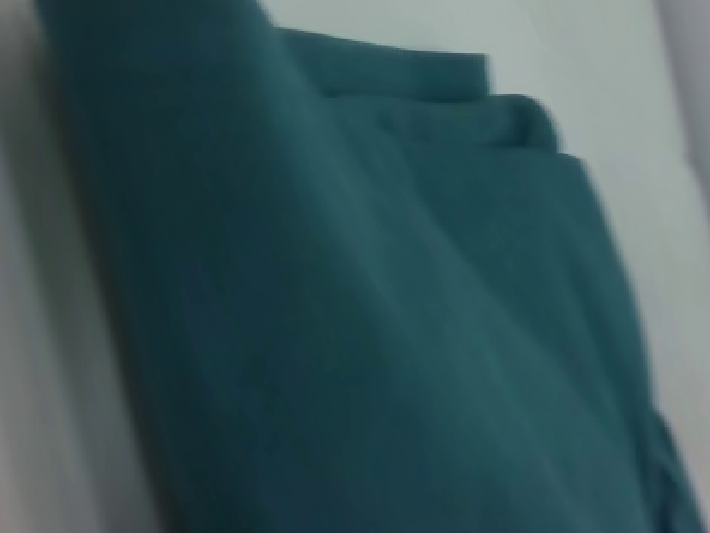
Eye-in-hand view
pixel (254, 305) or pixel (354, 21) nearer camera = pixel (254, 305)
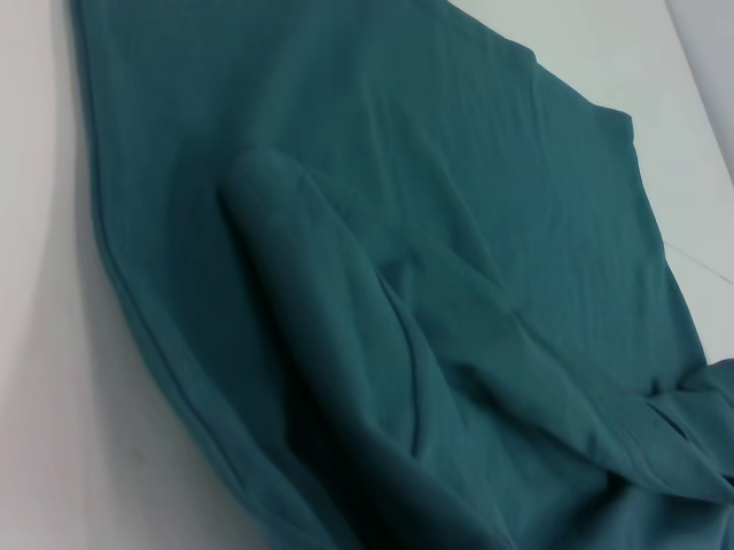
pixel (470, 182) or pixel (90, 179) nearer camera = pixel (90, 179)
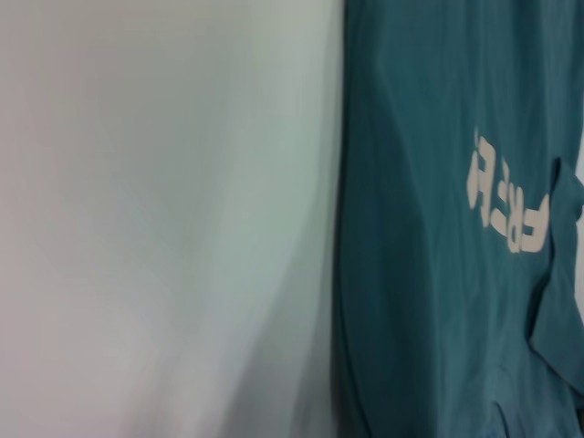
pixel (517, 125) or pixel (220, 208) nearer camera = pixel (220, 208)
